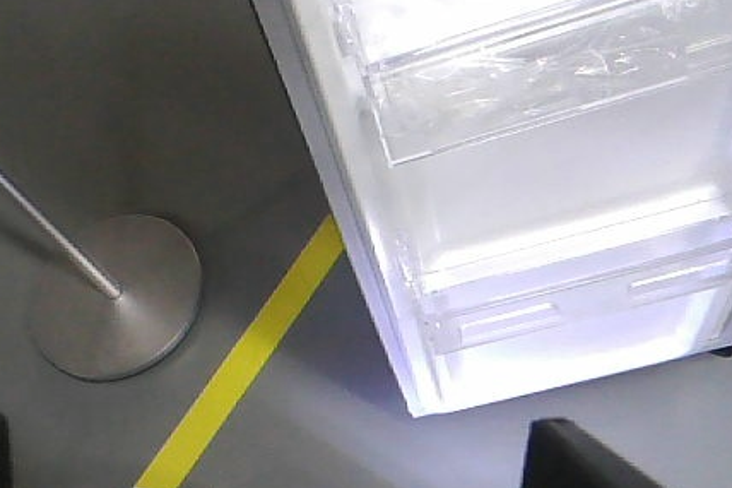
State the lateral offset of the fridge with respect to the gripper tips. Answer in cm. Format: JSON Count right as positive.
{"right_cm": 13.7}

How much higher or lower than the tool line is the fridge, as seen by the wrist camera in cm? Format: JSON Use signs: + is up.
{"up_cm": 0.5}

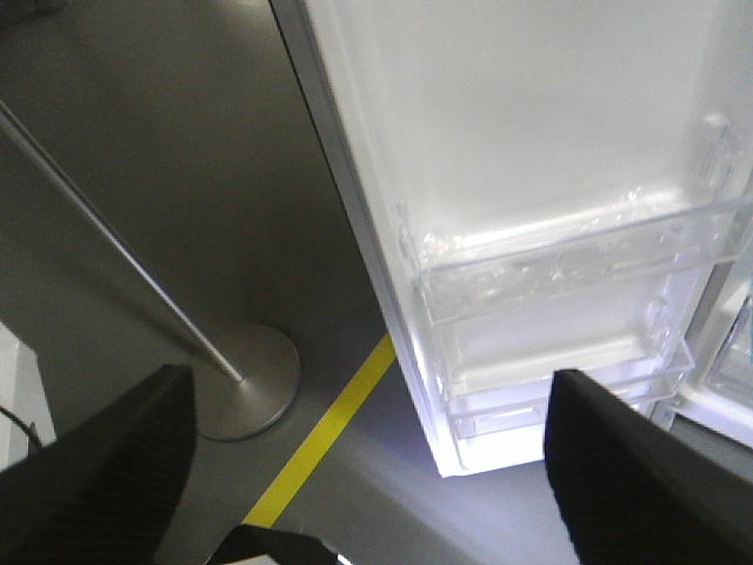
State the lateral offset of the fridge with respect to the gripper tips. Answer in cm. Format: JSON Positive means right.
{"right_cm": 13.4}

